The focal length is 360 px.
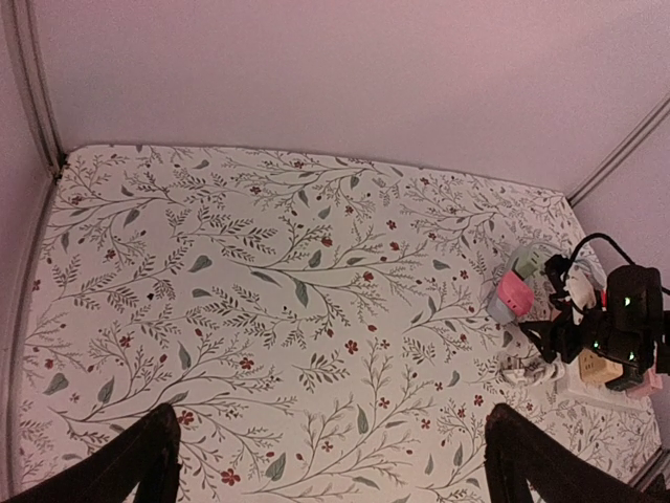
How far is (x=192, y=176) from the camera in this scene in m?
0.48

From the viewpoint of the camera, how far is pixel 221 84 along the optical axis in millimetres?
437

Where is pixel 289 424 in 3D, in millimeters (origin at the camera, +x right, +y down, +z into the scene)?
(-45, 191, 349)

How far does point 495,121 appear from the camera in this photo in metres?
0.58

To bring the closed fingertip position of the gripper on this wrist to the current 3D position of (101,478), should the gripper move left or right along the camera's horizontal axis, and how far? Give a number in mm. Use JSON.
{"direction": "left", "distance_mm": 49}

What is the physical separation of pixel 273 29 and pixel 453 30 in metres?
0.25

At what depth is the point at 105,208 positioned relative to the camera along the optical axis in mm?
412

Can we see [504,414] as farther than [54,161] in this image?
No

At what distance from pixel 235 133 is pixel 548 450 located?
542 mm

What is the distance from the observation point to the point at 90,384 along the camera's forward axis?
30.0cm

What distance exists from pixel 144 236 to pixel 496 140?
0.63 meters

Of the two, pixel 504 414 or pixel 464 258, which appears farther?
pixel 464 258

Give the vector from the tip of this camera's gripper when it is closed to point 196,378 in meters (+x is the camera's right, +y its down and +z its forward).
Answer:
(-0.144, 0.088, 0.253)

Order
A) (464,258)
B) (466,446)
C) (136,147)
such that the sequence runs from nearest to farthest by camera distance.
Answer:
(466,446) < (136,147) < (464,258)

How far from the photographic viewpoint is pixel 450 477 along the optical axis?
361 millimetres

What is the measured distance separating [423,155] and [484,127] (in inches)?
5.03

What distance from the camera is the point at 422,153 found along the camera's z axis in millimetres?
631

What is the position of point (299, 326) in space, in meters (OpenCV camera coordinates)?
(-0.037, 0.095, 0.416)

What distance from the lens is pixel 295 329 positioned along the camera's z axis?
1.355ft

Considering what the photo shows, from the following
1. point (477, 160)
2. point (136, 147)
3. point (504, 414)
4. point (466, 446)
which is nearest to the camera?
point (504, 414)

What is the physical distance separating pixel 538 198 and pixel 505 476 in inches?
32.93

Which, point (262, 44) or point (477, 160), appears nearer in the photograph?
point (262, 44)

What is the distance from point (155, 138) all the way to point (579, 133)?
32.96 inches

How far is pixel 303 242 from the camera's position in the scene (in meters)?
0.48

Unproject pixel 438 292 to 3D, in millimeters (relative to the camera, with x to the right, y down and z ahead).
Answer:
(157, 68, 508)

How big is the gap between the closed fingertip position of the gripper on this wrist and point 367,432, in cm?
32.2

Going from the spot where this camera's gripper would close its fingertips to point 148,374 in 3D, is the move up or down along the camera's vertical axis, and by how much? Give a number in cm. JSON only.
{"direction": "down", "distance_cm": 8.3}
